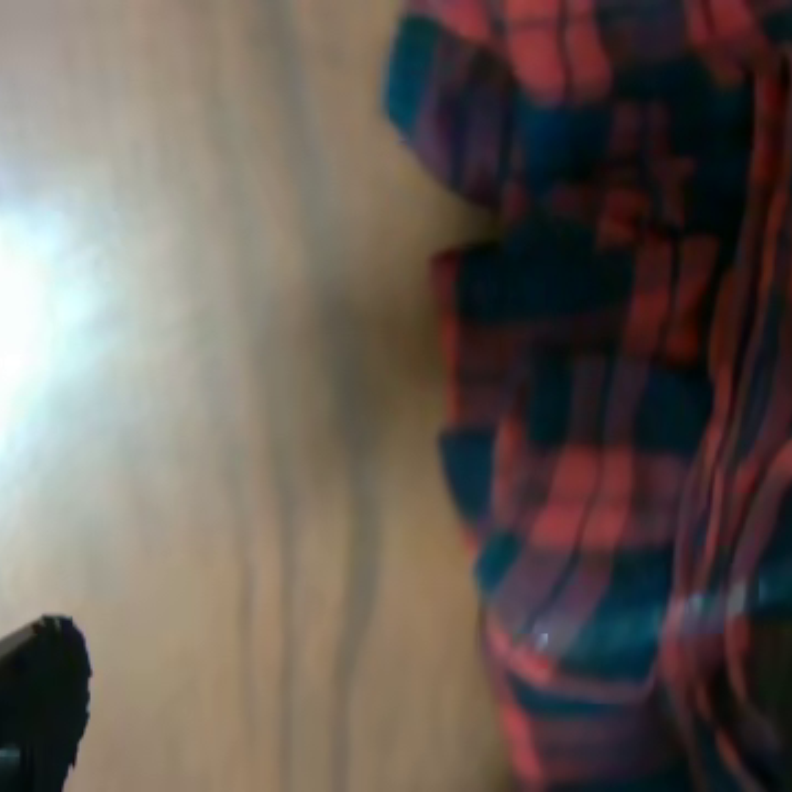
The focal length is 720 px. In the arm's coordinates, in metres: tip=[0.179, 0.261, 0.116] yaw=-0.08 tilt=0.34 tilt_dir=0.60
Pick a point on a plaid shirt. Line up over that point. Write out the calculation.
Plaid shirt: at (751, 350)
Going straight down, the gripper lands at: (296, 412)
Offset right in the picture ~ 0.122 m
Offset up in the picture ~ 0.021 m
Picture right, in the arm's axes = (cos(yaw), sin(yaw)) = (cos(-0.08), sin(-0.08)) = (0.997, -0.080)
Picture up, in the arm's axes = (-sin(yaw), cos(yaw)) = (0.080, 0.997)
Move = offset right * picture right + offset up * picture up = 0.122 * (0.997, -0.080) + 0.021 * (0.080, 0.997) = (0.123, 0.011) m
Target = tip + move = (0.179, 0.261) + (0.123, 0.011) = (0.302, 0.272) m
Length of the move = sqrt(0.123**2 + 0.011**2) = 0.123 m
Lined up to begin with (within 0.02 m)? 0.123 >= 0.02, so no
